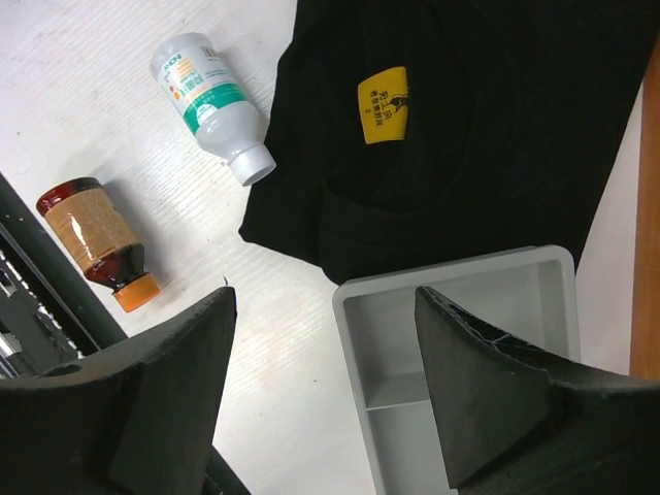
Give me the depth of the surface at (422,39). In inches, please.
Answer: 9.8
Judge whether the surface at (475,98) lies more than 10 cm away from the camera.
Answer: yes
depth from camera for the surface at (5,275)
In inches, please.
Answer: 13.0
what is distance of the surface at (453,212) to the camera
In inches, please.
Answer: 10.1
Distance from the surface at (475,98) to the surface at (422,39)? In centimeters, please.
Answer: 5.0
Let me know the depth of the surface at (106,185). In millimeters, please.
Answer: 314
